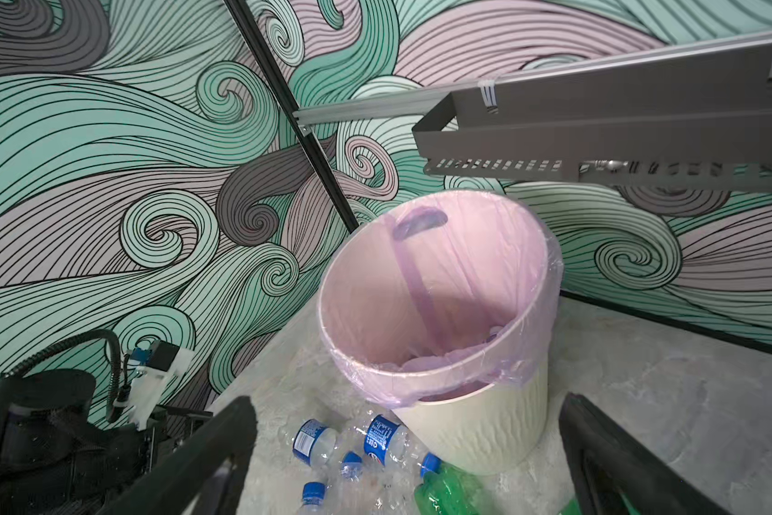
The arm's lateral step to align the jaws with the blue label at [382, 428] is 0.032 m to the left.
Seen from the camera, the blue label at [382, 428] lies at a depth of 0.477 m.
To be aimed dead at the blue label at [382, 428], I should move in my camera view down.
